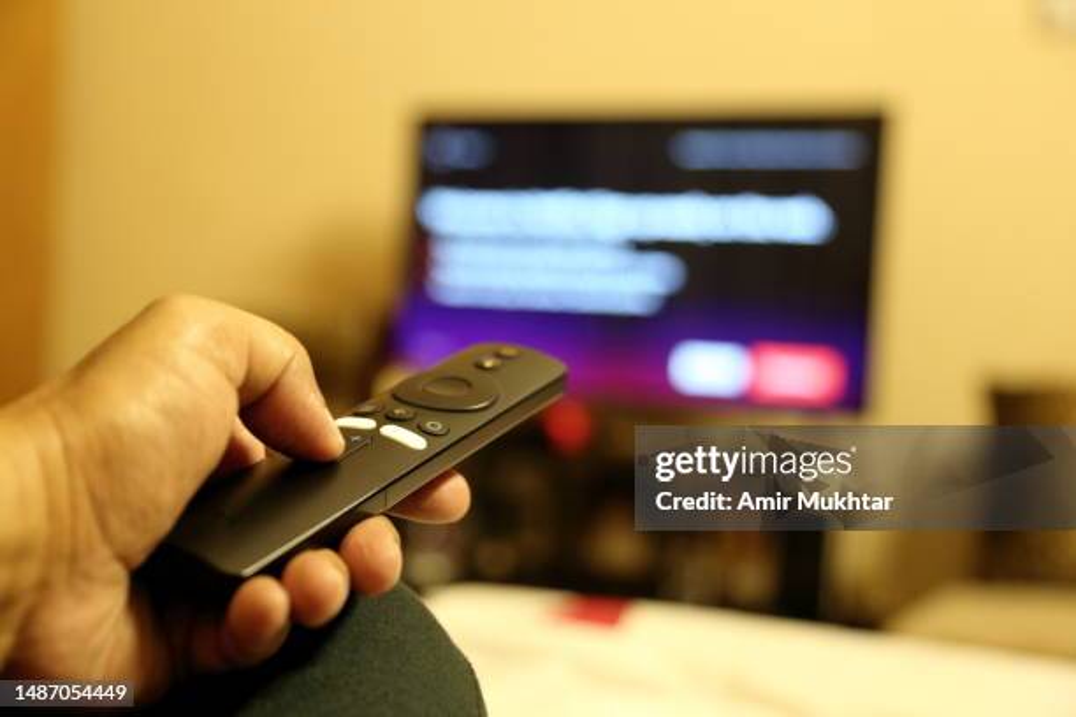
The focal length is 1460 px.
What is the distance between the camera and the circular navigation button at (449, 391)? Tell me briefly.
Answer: The circular navigation button at (449, 391) has a depth from the camera of 15.4 inches.
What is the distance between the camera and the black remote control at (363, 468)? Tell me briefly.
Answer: The black remote control at (363, 468) has a depth from the camera of 14.0 inches.
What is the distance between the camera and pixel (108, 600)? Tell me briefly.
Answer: Pixel (108, 600) has a depth from the camera of 13.0 inches.
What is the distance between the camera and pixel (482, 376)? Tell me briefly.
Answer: Pixel (482, 376) has a depth from the camera of 15.7 inches.
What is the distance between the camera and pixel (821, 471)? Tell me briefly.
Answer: Pixel (821, 471) has a depth from the camera of 14.0 inches.
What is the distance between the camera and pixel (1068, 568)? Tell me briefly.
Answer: Pixel (1068, 568) has a depth from the camera of 21.9 inches.
